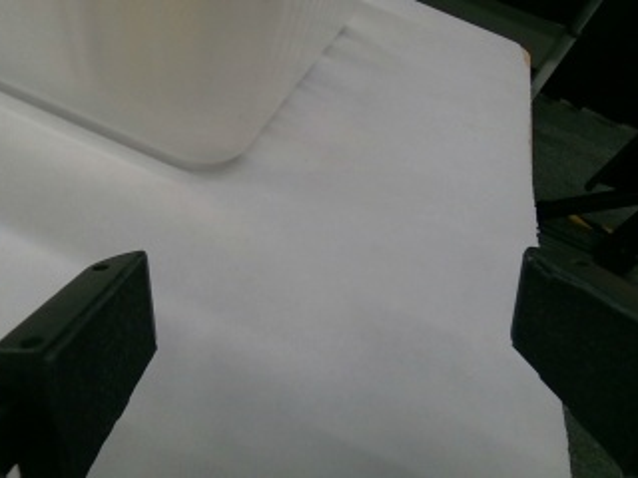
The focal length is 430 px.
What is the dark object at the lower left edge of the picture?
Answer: It is one of the black fingers of the gripper.
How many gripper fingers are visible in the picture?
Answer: Two gripper fingers are visible.
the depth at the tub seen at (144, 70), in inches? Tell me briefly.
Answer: 5.7 inches or so.
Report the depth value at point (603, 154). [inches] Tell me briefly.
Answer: 75.8 inches from the camera.
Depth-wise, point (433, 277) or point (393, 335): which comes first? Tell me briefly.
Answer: Should be point (393, 335).
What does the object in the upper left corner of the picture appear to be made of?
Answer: It appears to be made of translucent plastic.
